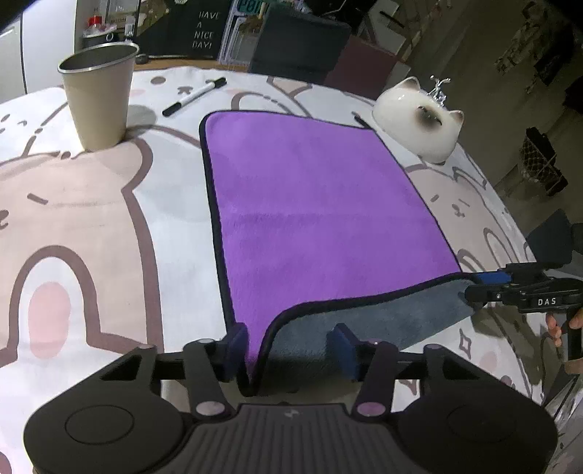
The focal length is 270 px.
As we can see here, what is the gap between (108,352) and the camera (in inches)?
5.62

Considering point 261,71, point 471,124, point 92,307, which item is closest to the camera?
point 92,307

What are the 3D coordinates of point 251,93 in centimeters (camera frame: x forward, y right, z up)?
(35.6, -6.0, 26.7)

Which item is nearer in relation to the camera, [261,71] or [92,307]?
[92,307]

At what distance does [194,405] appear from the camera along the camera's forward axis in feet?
0.201

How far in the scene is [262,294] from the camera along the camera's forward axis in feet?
0.649

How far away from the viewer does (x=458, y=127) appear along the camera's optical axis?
38.6 cm

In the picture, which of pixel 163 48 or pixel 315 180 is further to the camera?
pixel 163 48

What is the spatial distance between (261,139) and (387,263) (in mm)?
198

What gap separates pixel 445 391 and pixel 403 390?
165 millimetres

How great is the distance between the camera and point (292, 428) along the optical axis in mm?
54

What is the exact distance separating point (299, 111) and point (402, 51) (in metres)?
2.187

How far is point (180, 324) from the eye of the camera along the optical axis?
0.171 metres

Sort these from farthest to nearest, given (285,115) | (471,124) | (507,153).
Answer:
(471,124) → (507,153) → (285,115)

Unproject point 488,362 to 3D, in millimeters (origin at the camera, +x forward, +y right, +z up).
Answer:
(252, 241, -116)

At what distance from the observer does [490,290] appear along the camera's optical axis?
0.731 feet

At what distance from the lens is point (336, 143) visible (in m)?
0.345

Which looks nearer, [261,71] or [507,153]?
[261,71]

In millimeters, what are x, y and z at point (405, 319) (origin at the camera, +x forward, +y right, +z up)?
(219, 99, -46)

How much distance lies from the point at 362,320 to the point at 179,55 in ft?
6.645

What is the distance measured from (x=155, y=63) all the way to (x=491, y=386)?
207.0 cm

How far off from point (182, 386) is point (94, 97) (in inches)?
9.83

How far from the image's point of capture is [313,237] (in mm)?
242
